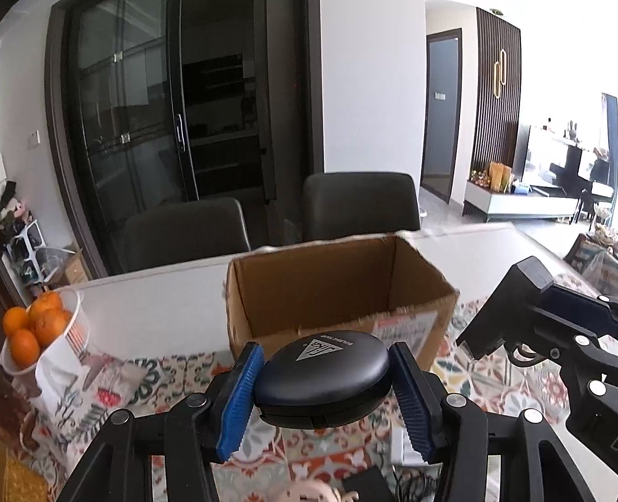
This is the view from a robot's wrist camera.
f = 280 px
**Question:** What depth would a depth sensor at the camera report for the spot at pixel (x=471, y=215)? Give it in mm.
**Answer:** 2571 millimeters

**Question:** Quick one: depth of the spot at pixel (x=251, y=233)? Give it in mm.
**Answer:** 2323 millimeters

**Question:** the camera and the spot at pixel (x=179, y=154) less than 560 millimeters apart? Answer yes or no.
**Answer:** no

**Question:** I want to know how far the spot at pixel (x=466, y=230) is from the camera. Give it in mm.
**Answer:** 721 millimeters

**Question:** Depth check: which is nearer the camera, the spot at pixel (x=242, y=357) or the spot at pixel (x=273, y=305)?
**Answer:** the spot at pixel (x=242, y=357)

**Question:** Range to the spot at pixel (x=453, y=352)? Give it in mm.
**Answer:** 365 millimeters

